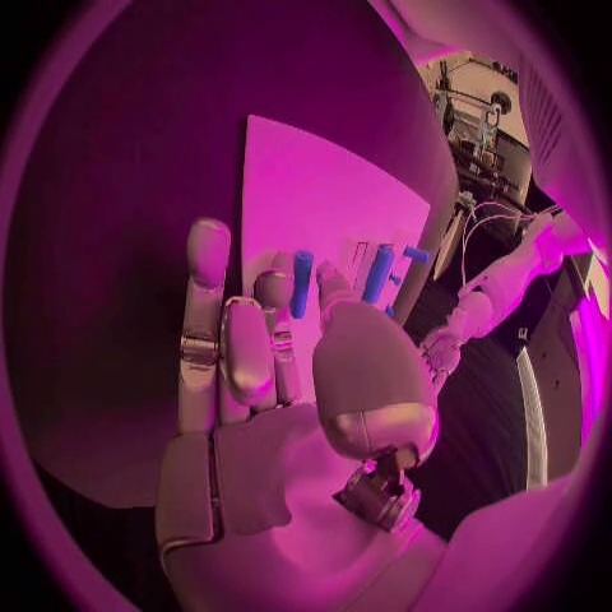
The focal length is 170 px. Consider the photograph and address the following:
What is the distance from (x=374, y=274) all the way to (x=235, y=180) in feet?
0.561

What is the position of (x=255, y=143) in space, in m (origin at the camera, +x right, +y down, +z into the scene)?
(-0.028, -0.075, 0.081)

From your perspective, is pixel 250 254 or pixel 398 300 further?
pixel 398 300

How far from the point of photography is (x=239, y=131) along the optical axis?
7.4cm

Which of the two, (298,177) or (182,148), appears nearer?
(182,148)

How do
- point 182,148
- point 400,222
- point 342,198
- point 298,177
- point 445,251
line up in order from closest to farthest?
point 182,148 < point 298,177 < point 342,198 < point 400,222 < point 445,251

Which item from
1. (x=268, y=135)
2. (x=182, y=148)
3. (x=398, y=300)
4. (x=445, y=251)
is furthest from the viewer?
(x=445, y=251)

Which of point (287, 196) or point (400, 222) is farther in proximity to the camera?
point (400, 222)

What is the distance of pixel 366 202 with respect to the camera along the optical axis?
0.162 metres

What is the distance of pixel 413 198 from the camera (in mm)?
225

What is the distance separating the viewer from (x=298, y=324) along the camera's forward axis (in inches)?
7.31

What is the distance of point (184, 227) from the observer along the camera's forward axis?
81 mm

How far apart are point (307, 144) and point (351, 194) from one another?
0.062m

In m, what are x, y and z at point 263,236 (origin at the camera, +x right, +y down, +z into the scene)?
(-0.028, -0.038, 0.114)

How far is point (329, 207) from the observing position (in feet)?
0.450

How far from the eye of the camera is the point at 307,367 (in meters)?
0.244

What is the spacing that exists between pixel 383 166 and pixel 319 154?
0.093 metres

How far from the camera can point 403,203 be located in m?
0.209

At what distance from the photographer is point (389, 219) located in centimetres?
20.4

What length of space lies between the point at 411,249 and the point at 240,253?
281mm

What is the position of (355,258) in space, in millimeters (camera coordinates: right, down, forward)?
(57, -40, 178)

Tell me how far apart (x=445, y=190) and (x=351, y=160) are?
0.436 meters

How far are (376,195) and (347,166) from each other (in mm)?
59
